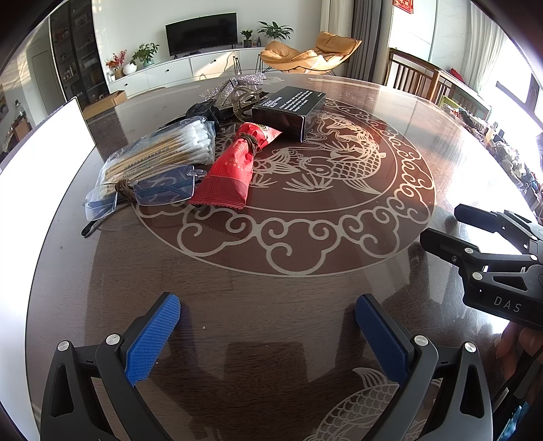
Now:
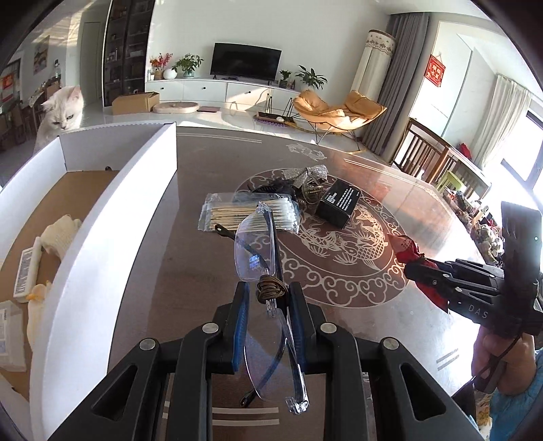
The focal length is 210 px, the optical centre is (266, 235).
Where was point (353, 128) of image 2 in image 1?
[331, 67]
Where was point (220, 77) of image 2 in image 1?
[181, 55]
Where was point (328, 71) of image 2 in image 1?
[292, 21]
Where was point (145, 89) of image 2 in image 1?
[110, 91]
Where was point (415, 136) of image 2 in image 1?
[399, 65]
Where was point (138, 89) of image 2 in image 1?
[103, 93]
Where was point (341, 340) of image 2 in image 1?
on the gripper
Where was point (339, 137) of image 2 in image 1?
hidden
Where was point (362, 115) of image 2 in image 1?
[338, 53]
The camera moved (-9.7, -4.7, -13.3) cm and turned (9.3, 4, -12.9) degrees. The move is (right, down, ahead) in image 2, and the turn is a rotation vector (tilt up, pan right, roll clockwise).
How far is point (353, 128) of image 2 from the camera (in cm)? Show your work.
Same point in image 1: (331, 67)
Lens distortion: too large to triangulate
Estimated depth ~ 179.8 cm
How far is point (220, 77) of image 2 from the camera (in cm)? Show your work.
Same point in image 1: (181, 55)
Lens distortion: too large to triangulate
Estimated depth ~ 225.9 cm
